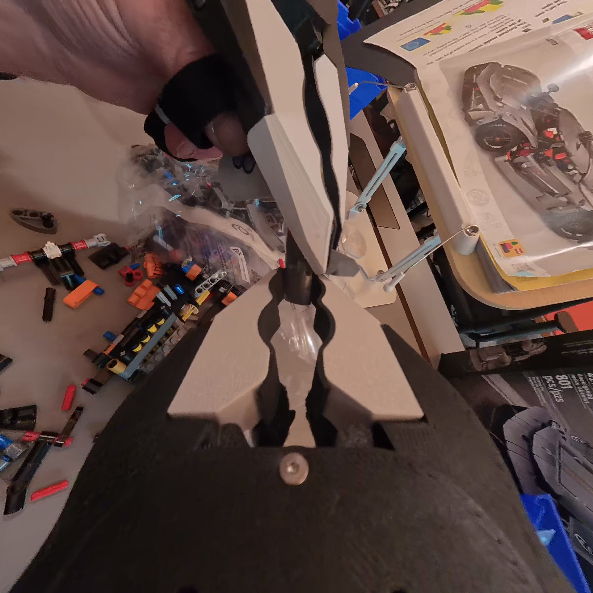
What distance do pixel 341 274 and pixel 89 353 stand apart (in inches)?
7.21

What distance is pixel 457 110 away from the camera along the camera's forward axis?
26.2 centimetres

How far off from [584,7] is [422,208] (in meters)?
1.783

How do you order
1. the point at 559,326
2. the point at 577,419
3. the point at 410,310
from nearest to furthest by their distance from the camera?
1. the point at 577,419
2. the point at 410,310
3. the point at 559,326

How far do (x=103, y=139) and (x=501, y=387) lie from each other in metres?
0.571

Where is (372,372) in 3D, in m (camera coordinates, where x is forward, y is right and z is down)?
(0.075, 0.023, 0.023)

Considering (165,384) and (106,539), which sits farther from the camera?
(165,384)

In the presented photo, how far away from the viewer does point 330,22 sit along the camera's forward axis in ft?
0.385

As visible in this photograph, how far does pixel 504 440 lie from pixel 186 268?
47.7 cm

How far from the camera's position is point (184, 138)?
0.129 meters

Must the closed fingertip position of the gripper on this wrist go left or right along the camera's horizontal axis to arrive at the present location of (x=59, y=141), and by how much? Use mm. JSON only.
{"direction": "left", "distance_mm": 210}

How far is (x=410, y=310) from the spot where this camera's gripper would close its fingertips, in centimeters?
38.0

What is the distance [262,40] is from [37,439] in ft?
0.774

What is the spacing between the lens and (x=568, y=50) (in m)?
0.252

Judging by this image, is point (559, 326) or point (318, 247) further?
point (559, 326)

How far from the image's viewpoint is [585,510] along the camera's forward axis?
0.980 feet

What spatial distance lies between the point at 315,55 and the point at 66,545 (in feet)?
0.604

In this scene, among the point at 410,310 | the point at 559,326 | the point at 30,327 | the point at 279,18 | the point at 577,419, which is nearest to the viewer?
the point at 279,18

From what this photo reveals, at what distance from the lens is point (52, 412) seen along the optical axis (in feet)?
0.533

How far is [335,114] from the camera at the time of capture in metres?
0.122

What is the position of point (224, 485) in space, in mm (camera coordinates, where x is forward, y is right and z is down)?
(47, -14, 36)

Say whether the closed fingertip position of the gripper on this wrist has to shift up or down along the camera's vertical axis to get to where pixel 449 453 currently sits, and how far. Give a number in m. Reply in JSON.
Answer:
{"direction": "down", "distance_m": 0.050}

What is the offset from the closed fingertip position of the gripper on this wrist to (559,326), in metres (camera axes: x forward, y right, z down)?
(0.825, 1.032, 0.132)

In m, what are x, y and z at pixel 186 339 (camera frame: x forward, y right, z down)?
(0.085, -0.038, 0.015)

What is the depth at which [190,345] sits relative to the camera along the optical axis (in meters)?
0.083

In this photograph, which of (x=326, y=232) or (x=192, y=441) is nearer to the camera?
(x=192, y=441)

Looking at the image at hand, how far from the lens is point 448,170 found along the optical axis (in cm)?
24.8
